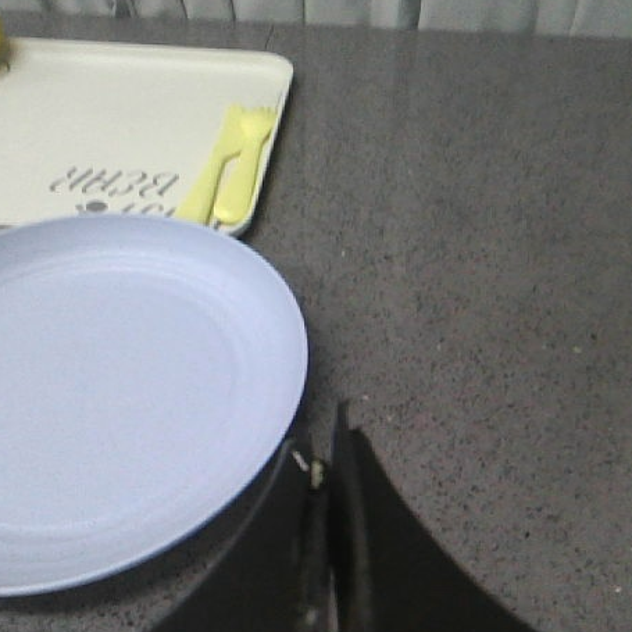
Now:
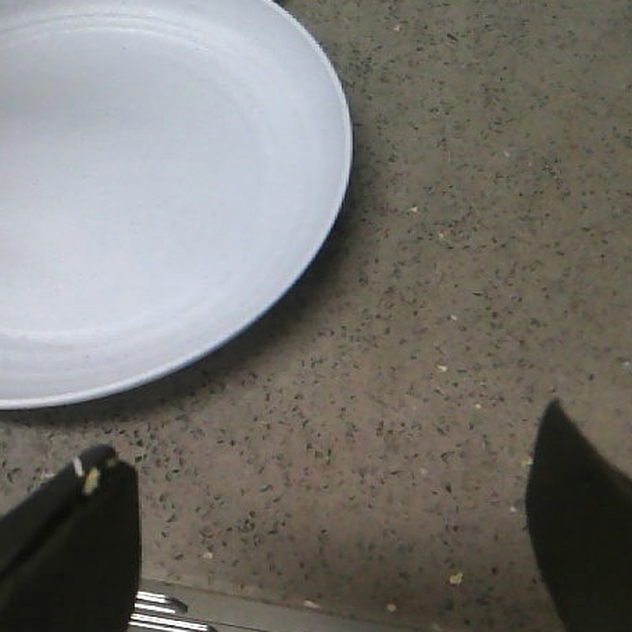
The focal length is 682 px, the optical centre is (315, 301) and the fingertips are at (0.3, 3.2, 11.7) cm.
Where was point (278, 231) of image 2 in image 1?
[250, 423]
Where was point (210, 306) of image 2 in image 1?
[192, 492]
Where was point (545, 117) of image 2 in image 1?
[468, 316]
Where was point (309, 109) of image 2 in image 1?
[272, 319]
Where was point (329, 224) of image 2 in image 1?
[292, 413]
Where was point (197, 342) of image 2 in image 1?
[182, 525]
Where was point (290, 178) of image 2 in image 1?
[259, 377]
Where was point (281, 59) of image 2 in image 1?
[247, 283]
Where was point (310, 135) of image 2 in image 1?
[274, 341]
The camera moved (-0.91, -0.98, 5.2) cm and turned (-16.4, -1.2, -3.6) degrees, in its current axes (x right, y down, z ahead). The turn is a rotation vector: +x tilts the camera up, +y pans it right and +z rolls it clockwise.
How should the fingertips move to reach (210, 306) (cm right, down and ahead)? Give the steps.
In image 1: (192, 492)
Lens distortion: small, but the point shifts too little to triangulate reliably
Estimated depth ~ 25.5 cm
Right of the camera = (x - centre x) * depth / focal length = (210 - 315) * 25.5 / 682 = -3.9 cm
Down from the camera = (y - centre y) * depth / focal length = (306 - 301) * 25.5 / 682 = 0.2 cm
Offset = (right, down, depth) - fingertips = (-3.9, 0.2, 25.5) - (0.3, 3.2, 11.7) = (-4.2, -3.0, 13.8) cm
Is that point where the fingertips would close? no
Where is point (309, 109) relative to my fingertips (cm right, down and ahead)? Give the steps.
In image 1: (272, 319)
Lens distortion: small, but the point shifts too little to triangulate reliably
Estimated depth ~ 29.0 cm
Right of the camera = (x - centre x) * depth / focal length = (309 - 315) * 29.0 / 682 = -0.3 cm
Down from the camera = (y - centre y) * depth / focal length = (109 - 301) * 29.0 / 682 = -8.2 cm
Offset = (right, down, depth) - fingertips = (-0.3, -8.2, 29.0) - (0.3, 3.2, 11.7) = (-0.6, -11.4, 17.3) cm
Is that point where the fingertips would close? no
